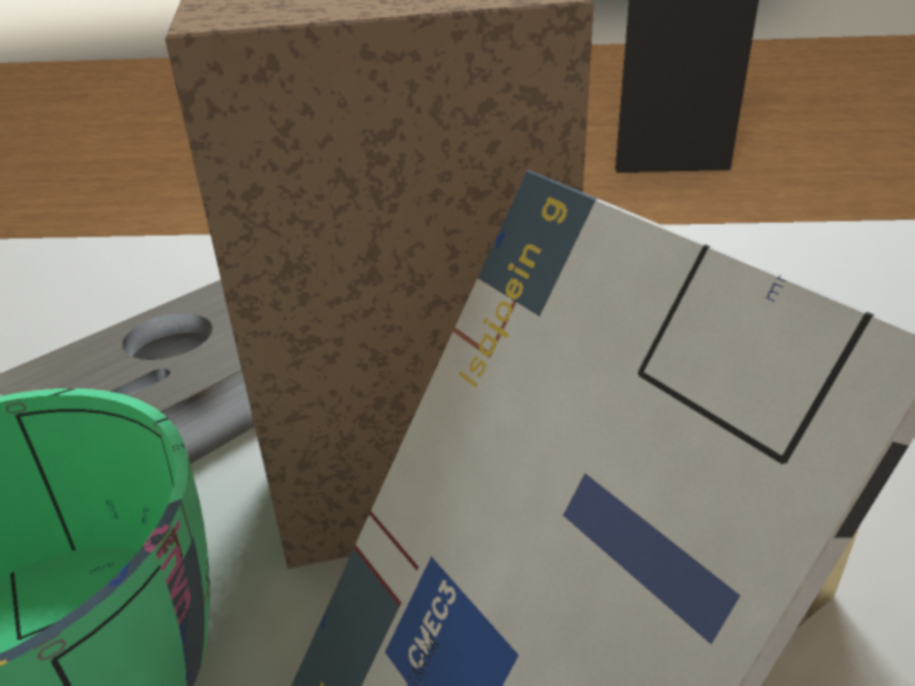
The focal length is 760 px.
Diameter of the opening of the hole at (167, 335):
4.4 centimeters
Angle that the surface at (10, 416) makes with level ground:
89 deg
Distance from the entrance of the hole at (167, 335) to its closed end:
1.2 centimeters
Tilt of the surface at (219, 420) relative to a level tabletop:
90 deg
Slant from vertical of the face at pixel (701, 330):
33 deg
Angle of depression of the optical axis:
33 deg
